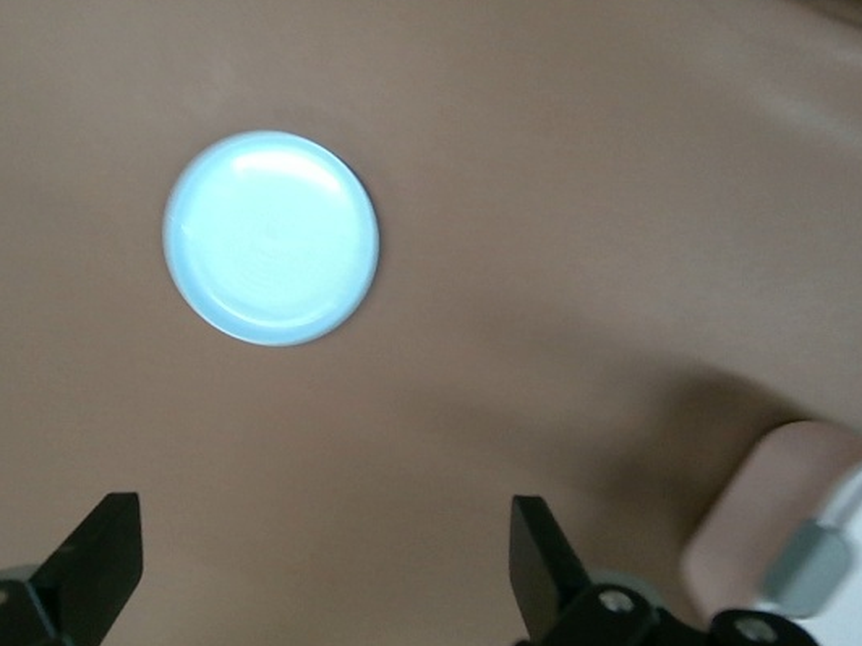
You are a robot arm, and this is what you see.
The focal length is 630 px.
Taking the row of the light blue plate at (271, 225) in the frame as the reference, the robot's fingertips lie below it.
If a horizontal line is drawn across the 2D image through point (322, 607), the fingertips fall above it.
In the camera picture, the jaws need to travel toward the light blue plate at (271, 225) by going up.
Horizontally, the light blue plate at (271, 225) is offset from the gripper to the left.
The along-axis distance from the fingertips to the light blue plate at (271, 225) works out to 40 cm.
